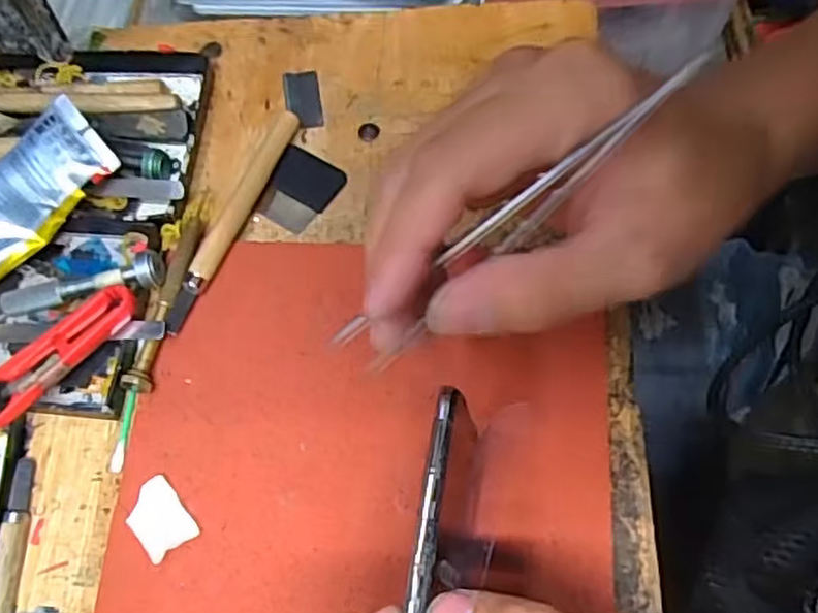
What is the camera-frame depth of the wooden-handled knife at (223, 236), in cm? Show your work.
Opposite edges: (293, 113), (167, 328)
Physical size across the line of sight ≈ 12.1 cm
Apparent size = sqrt((293 - 167)^2 + (328 - 113)^2) = 249 px
Focal length ≈ 710 px
Depth = focal length * physical size / apparent size = 710 * 12.1 / 249 = 34.5 cm
